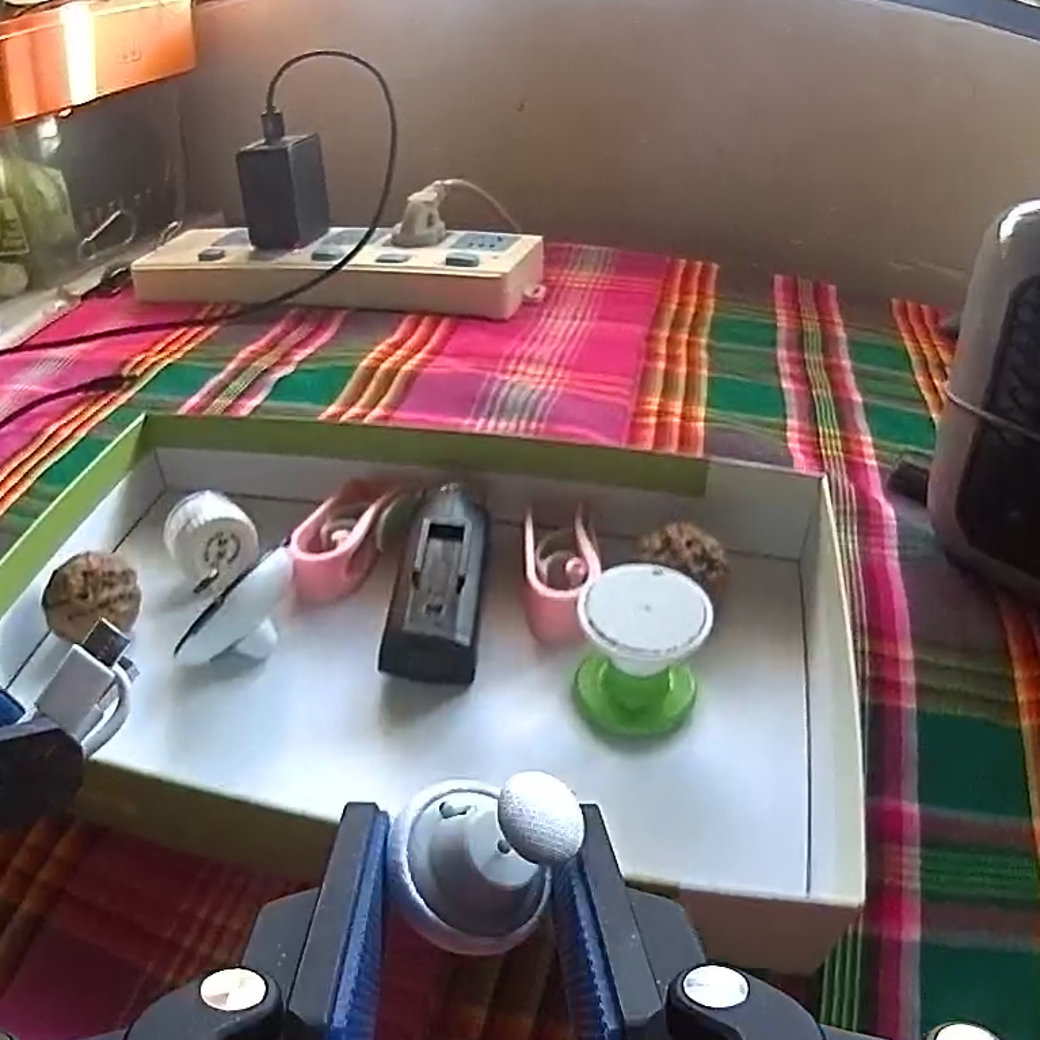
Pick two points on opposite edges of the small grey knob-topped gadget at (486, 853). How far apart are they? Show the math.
True span ≈ 2.4 cm
Edges: (478, 783), (499, 953)
Span in the image = √((499 − 478)² + (953 − 783)²) = 171 px
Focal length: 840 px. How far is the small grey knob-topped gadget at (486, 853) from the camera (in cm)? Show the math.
Depth = focal length × true span ÷ span in the image = 840 × 2.4 ÷ 171 = 11.8 cm
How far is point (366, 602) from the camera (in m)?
0.256
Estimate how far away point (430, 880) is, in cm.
10.9
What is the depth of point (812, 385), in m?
0.358
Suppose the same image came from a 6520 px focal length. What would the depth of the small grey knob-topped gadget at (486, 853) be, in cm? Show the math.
Depth = focal length × true span ÷ span in the image = 6520 × 2.4 ÷ 171 = 91.5 cm
